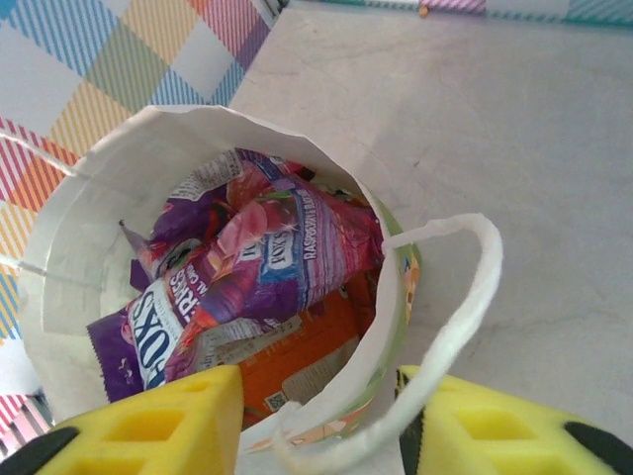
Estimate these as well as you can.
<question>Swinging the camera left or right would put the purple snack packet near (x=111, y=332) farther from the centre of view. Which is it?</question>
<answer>right</answer>
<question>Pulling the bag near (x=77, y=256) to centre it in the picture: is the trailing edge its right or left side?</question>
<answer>left</answer>
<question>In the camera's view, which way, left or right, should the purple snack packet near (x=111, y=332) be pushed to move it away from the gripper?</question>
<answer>left</answer>
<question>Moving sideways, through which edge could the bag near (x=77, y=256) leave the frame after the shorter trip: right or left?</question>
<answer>left</answer>
